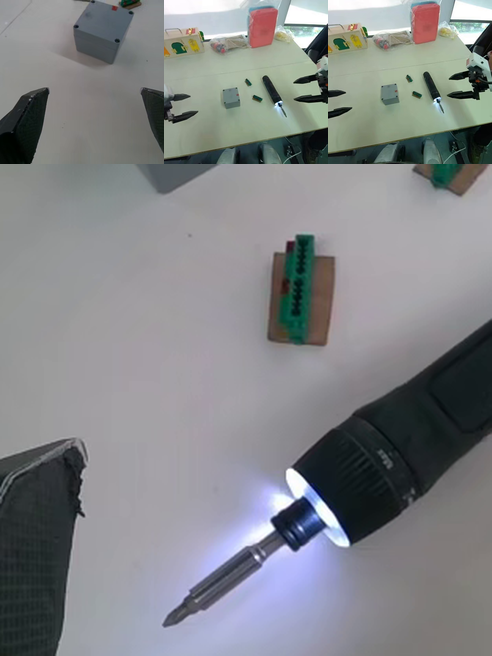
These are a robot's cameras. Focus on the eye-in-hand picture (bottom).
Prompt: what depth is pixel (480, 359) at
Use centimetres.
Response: 21.0

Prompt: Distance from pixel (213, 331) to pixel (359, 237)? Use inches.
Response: 3.2

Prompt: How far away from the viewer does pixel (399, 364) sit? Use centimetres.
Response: 25.9

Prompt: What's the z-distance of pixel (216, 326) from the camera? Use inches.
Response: 10.9

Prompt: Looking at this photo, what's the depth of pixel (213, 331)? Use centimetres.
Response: 27.7

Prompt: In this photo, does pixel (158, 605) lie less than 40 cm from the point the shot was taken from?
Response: yes

